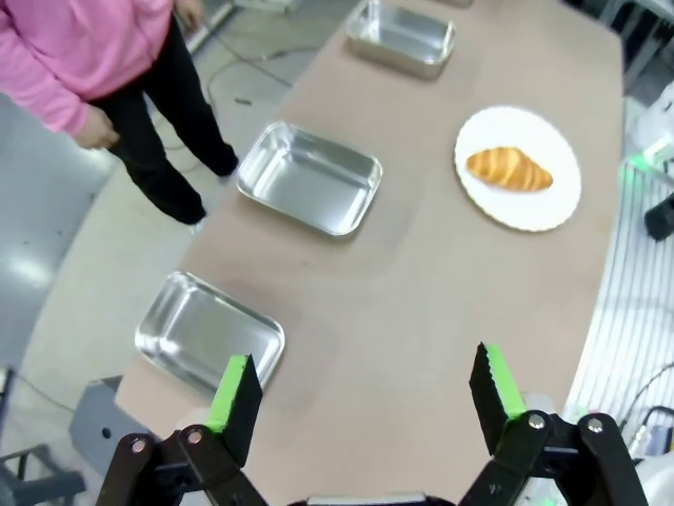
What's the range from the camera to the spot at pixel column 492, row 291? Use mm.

507mm

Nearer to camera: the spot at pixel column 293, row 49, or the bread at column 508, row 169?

the bread at column 508, row 169

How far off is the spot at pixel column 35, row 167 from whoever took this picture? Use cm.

167.6cm

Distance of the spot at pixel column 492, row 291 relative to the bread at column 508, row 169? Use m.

0.182m

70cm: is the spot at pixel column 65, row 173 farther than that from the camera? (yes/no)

yes

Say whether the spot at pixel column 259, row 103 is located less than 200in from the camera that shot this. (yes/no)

yes

